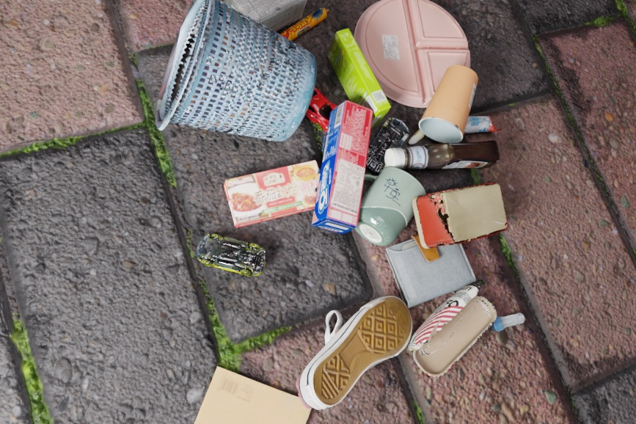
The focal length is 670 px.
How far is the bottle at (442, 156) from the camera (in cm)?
112.9
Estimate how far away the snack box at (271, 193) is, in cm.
106.2
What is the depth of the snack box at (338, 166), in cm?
106.5
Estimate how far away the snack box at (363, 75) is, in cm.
113.8
